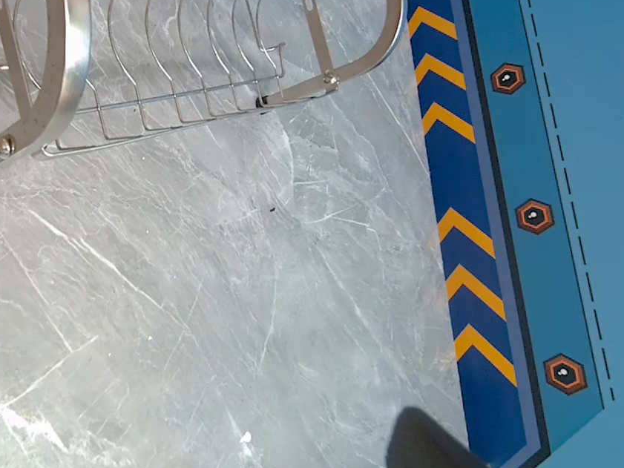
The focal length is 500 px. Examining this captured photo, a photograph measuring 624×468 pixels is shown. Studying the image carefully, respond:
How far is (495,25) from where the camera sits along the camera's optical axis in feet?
2.868

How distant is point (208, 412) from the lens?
398 millimetres

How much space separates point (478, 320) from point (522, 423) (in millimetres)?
131

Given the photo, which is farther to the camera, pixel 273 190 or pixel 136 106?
pixel 273 190

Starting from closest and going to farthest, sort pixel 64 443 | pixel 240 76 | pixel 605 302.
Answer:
pixel 64 443 → pixel 240 76 → pixel 605 302

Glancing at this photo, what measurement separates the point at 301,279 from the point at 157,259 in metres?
0.188

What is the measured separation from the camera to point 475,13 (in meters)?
0.889

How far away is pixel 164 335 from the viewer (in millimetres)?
364

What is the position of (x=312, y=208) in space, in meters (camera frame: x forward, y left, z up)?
(0.552, 0.005, 0.026)

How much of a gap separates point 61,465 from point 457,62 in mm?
819

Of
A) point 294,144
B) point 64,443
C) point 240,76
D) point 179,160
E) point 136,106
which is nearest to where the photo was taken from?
point 64,443

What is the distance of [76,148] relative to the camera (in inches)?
12.01

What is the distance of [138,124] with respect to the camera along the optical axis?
0.355 m

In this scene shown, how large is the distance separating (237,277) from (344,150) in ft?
0.823

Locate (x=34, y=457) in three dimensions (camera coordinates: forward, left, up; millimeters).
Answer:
(272, 157, -122)

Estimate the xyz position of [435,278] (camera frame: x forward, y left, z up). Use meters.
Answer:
(0.806, -0.156, -0.052)

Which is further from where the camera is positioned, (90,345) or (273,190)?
(273,190)

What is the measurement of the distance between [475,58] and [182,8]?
1.981 ft

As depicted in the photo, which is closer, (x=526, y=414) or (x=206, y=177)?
(x=206, y=177)

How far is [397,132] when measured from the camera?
765 millimetres

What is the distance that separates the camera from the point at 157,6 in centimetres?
38.2

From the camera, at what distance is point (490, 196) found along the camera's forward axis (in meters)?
0.877

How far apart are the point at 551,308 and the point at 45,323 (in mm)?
727
